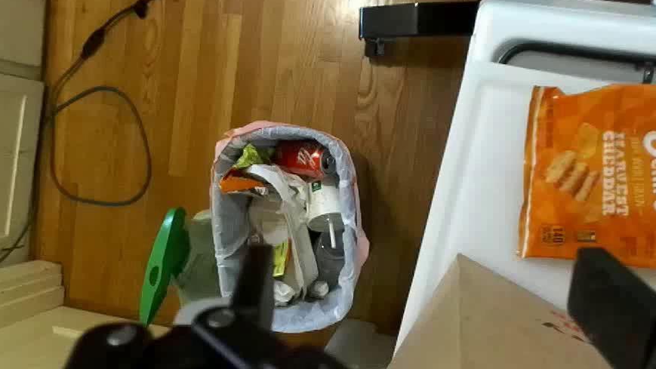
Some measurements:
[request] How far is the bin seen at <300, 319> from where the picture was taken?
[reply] ~987 millimetres.
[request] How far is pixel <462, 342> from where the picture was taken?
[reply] ~259 millimetres.
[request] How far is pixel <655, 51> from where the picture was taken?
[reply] ~473 millimetres.
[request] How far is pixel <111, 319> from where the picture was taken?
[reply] ~1620 millimetres.
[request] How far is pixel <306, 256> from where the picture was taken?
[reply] ~1055 millimetres.
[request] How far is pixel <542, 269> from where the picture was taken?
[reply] ~457 millimetres.
